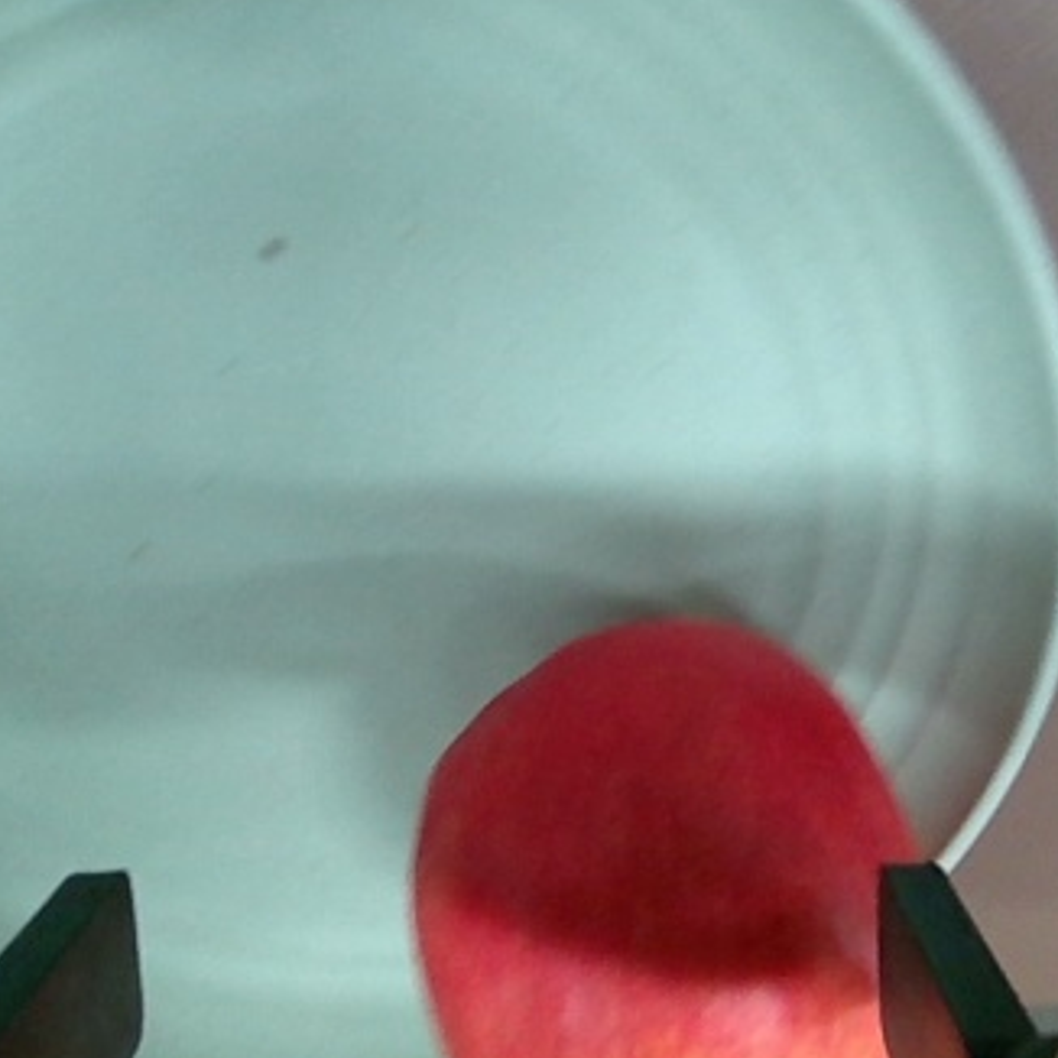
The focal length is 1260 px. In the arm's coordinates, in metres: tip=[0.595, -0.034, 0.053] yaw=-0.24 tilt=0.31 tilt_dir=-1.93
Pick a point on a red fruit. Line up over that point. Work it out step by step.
Red fruit: at (666, 907)
Where the gripper would land: (510, 888)
Gap right in the picture ~ 0.020 m
Gap up in the picture ~ 0.001 m
Picture right, in the arm's axes = (cos(yaw), sin(yaw)) = (cos(-0.24), sin(-0.24)) = (0.971, -0.238)
Picture up, in the arm's axes = (-sin(yaw), cos(yaw)) = (0.238, 0.971)
Move = gap right * picture right + gap up * picture up = 0.020 * (0.971, -0.238) + 0.001 * (0.238, 0.971) = (0.020, -0.004) m
New position = tip + move = (0.595, -0.034) + (0.020, -0.004) = (0.615, -0.038) m
Distance to move = sqrt(0.020**2 + (-0.004)**2) = 0.02040 m
Lined up before moving (within 0.02 m)? 0.02040 >= 0.02, so no
